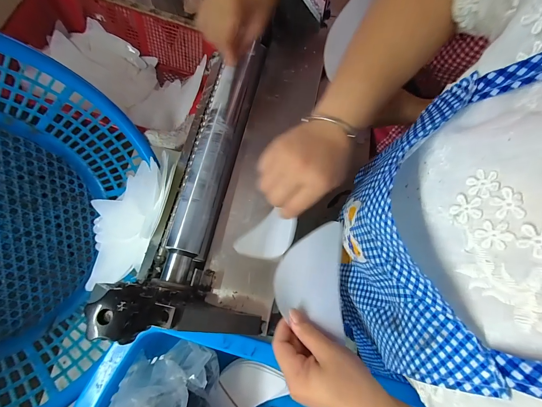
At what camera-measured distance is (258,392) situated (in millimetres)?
447

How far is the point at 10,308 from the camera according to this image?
438mm

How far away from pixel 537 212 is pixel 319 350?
20.2cm

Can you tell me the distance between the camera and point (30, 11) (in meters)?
0.58

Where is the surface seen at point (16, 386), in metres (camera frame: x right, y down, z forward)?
(-0.384, 0.276, 0.397)

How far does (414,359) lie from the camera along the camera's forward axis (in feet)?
0.63

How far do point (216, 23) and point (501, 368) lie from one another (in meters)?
0.40

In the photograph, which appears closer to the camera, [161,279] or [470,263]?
[470,263]

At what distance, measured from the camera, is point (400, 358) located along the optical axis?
0.21 metres

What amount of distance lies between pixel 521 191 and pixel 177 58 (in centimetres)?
72.7

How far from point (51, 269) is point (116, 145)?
25.5 cm

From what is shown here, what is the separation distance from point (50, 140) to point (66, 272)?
0.25 m

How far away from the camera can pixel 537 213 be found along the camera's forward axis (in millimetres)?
142

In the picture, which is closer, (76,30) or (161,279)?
(161,279)

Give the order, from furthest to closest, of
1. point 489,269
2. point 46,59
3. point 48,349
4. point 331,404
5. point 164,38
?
1. point 164,38
2. point 48,349
3. point 46,59
4. point 331,404
5. point 489,269

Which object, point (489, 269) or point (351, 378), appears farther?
point (351, 378)

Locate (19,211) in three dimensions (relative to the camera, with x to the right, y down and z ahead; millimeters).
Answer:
(-433, 13, 452)

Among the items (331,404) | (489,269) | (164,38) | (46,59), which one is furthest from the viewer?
(164,38)

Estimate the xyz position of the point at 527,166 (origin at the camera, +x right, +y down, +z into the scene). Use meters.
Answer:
(0.140, -0.020, 0.143)

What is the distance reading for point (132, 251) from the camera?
1.697ft

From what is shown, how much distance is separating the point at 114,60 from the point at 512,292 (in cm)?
82.5

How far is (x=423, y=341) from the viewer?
186mm

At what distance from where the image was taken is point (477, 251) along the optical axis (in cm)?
16.4
